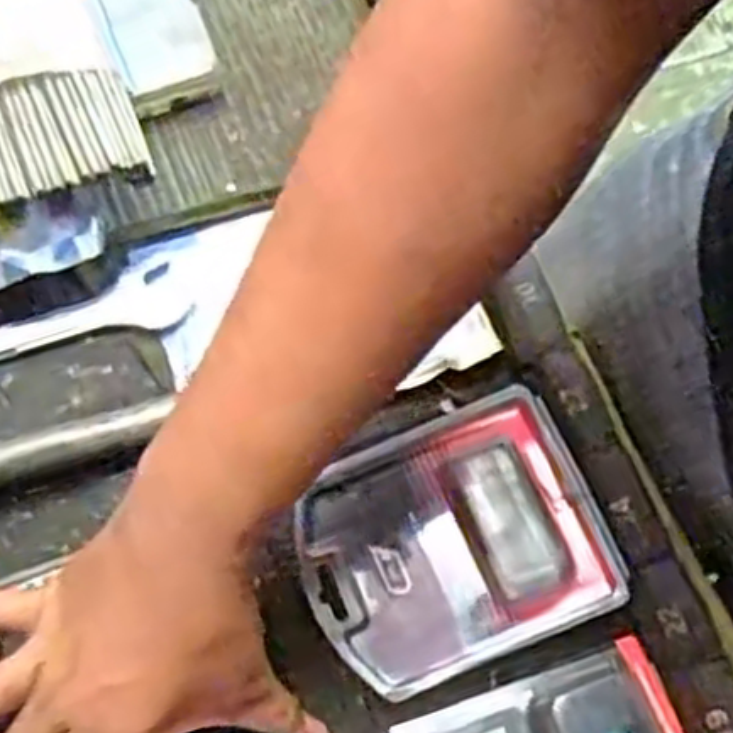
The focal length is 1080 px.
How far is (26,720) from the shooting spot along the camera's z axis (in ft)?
1.403

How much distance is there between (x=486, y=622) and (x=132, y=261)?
0.857 ft

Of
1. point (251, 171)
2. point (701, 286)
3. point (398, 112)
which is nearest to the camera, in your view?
point (398, 112)

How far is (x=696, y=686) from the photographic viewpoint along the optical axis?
491mm

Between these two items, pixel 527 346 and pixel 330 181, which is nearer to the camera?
pixel 330 181

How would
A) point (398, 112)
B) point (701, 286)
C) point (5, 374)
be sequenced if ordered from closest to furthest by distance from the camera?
1. point (398, 112)
2. point (701, 286)
3. point (5, 374)

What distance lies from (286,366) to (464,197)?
0.084 m

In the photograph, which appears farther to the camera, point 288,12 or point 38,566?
point 288,12

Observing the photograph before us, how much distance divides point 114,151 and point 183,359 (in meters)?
0.112

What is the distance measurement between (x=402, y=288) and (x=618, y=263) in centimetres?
20.5

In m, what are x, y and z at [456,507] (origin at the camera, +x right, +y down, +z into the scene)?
(0.043, 0.067, 0.515)

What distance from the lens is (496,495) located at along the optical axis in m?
0.515

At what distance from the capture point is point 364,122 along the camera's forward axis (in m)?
0.349

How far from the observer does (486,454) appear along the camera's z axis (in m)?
0.522

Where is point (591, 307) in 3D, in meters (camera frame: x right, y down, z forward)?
(0.112, -0.029, 0.549)

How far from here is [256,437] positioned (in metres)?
0.390

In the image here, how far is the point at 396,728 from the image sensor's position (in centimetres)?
49.4

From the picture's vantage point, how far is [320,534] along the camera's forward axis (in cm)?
51.6

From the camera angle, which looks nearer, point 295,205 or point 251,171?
point 295,205

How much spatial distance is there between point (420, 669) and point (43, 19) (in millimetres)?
367

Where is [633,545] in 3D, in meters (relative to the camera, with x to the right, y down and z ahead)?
(0.124, 0.084, 0.507)

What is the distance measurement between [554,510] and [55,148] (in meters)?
0.292

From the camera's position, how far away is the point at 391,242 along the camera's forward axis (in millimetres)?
357
